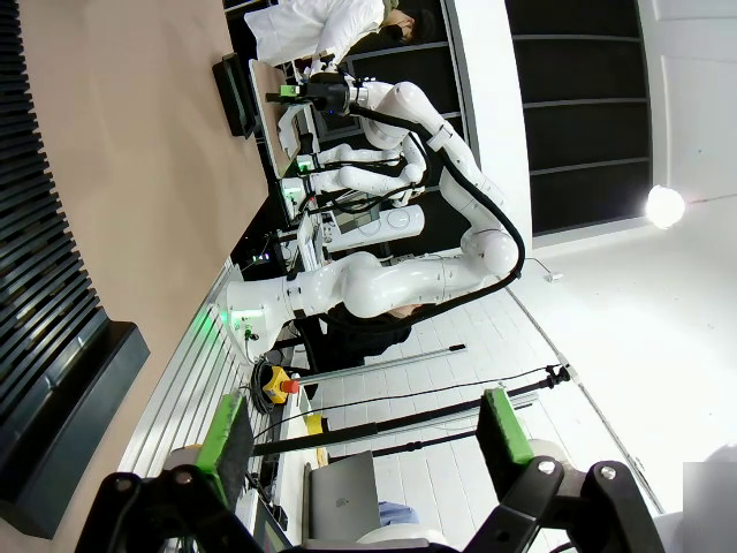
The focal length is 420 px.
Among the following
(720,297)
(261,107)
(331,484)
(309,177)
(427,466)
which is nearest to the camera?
(331,484)

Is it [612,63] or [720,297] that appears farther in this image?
[612,63]

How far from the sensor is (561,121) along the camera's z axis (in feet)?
15.271

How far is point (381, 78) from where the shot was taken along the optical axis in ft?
14.537

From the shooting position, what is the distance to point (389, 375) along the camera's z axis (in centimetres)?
399.2

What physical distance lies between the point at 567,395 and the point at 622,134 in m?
3.862

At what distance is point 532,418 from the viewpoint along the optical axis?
303.5 centimetres

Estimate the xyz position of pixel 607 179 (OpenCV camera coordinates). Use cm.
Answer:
(334.8, -144.9, 503.8)

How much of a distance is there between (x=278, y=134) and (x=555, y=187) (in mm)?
4216

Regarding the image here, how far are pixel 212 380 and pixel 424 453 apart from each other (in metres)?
2.671

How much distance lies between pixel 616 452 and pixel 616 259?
2.944 meters

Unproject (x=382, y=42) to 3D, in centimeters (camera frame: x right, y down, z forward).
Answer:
(17.0, -275.1, 421.6)

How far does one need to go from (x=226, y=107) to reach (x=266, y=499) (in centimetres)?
83.9

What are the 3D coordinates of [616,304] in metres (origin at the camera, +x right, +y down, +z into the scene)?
(2.692, 0.237, 3.954)

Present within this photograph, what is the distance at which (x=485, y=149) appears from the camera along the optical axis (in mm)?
4593

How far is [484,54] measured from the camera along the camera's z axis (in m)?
4.085

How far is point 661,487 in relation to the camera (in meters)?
2.182

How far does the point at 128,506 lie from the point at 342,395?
3935mm

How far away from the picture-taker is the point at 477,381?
3627 mm

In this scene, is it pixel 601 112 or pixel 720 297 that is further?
pixel 601 112

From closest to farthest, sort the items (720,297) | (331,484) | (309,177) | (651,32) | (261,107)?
1. (331,484)
2. (261,107)
3. (309,177)
4. (720,297)
5. (651,32)

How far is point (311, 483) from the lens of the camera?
3.714 feet
